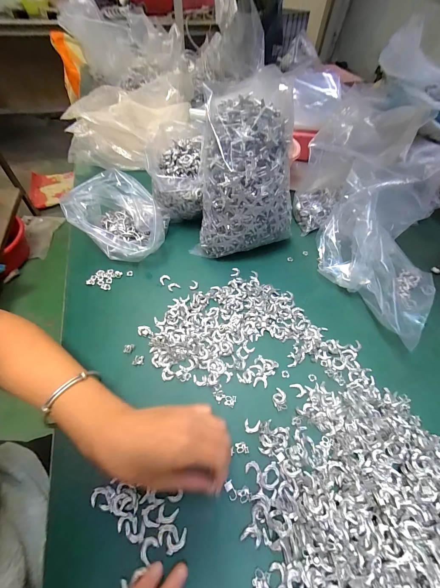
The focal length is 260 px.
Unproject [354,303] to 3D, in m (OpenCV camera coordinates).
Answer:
(0.220, 0.016, 0.416)

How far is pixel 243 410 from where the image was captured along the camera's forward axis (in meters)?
0.310

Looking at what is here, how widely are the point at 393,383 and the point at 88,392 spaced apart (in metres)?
0.375

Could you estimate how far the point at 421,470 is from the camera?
266mm

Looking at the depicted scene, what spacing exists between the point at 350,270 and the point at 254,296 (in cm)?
15.9

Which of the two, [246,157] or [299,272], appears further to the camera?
[299,272]

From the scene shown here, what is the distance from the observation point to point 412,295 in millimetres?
431

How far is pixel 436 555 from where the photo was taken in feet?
0.733

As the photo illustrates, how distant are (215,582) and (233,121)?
49.9 cm

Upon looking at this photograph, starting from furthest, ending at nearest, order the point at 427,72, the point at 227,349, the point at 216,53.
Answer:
the point at 216,53, the point at 427,72, the point at 227,349

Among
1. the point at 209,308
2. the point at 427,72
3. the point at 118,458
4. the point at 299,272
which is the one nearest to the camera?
the point at 118,458

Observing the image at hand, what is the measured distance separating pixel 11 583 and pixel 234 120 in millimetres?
538

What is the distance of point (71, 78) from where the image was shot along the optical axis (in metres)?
1.230

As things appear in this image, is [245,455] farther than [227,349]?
No

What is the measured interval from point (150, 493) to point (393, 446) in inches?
10.33

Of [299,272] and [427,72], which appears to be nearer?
[299,272]

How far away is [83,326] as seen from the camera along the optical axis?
36.4cm

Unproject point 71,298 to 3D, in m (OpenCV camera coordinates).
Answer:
(-0.230, 0.008, 0.395)

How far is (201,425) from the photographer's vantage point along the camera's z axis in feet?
0.770

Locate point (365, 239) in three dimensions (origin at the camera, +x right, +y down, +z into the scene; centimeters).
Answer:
(21.7, -8.1, 38.1)

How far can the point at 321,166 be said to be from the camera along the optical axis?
503 mm

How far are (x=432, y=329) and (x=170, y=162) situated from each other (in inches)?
20.09

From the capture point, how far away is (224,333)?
371 mm
